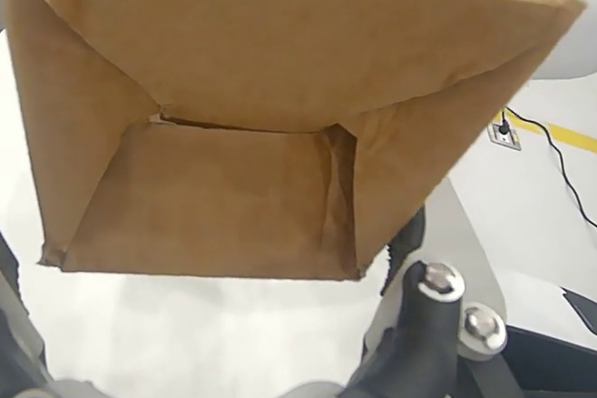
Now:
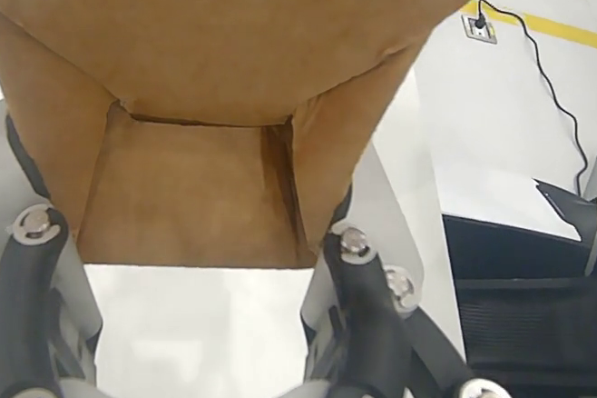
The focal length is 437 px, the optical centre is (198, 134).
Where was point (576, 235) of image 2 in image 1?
out of view
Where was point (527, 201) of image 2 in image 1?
[554, 308]
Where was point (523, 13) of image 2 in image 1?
[547, 123]
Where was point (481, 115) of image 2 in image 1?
[506, 220]
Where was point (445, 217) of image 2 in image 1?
hidden
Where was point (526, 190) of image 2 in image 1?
[553, 297]
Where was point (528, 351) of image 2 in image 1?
out of view
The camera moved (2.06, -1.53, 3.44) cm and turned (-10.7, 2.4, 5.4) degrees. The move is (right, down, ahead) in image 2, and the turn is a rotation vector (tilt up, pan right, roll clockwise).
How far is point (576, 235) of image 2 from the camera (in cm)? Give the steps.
Match in image 1: out of view, so can't triangulate
Depth ≈ 71.2 cm
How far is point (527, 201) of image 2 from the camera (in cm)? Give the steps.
Match in image 1: (554, 308)
Lens distortion: too large to triangulate
Depth ≈ 75.7 cm
